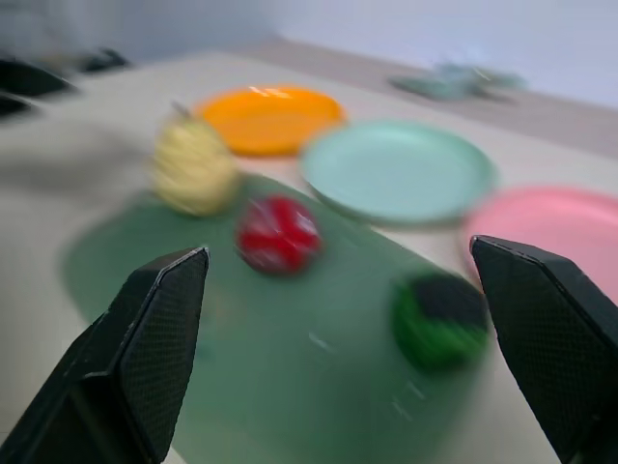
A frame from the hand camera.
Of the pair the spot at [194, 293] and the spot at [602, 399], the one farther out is the spot at [194, 293].
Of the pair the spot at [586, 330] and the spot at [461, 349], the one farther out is the spot at [461, 349].
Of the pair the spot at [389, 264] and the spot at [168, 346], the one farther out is the spot at [389, 264].
